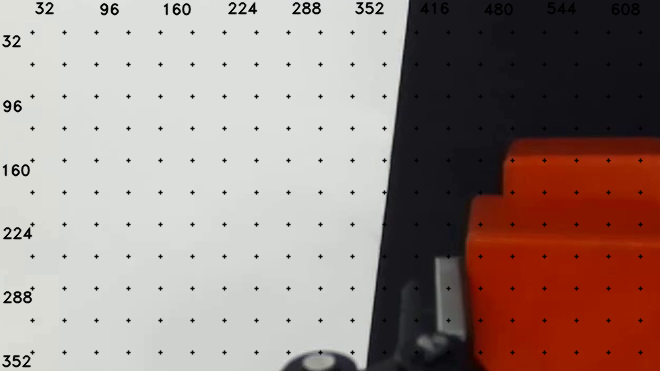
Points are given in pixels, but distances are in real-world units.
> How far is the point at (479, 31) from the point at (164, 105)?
11.9cm
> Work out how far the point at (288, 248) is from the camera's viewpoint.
27.3cm
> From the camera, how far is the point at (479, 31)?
23.9cm
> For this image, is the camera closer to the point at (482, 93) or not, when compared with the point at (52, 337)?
yes
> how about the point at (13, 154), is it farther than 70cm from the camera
no
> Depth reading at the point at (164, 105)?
27.8cm
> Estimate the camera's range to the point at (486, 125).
24.3cm
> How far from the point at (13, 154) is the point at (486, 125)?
18.3cm
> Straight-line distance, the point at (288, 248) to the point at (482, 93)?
9.2cm
